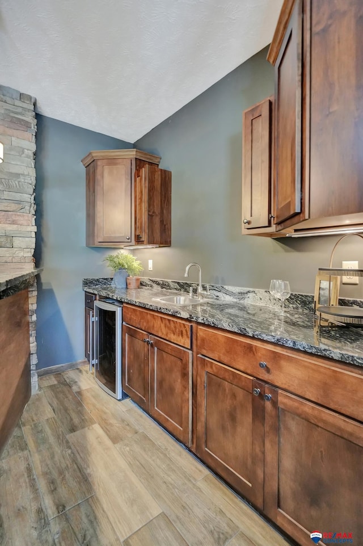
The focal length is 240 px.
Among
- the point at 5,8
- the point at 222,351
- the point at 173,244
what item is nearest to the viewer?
the point at 222,351

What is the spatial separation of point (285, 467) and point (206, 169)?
216 cm

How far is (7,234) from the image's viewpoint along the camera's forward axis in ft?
7.48

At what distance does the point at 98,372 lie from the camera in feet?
7.98

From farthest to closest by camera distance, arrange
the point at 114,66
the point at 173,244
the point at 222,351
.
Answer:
the point at 173,244 > the point at 114,66 > the point at 222,351

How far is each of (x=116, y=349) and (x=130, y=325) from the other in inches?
12.1

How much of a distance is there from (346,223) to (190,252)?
1.43 metres

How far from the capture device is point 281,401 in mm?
1013

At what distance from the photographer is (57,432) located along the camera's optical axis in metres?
1.76

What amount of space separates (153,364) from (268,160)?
5.04ft

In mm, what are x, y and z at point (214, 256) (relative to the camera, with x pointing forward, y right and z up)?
(2195, 298, 150)

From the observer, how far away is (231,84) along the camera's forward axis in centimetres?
203

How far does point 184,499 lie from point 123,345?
1106 mm

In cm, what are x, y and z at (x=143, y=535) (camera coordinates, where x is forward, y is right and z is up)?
(110, -17, -118)

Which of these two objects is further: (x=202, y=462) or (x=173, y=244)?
(x=173, y=244)

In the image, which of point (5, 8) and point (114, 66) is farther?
point (114, 66)

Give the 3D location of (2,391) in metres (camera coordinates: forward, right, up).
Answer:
(1.43, -1.05, -0.70)

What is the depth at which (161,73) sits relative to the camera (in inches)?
79.4

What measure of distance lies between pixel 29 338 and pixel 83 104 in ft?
7.71

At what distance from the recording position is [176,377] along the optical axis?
1562mm

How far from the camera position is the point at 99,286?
298cm

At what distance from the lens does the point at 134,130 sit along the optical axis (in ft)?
9.77

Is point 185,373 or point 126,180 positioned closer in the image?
point 185,373
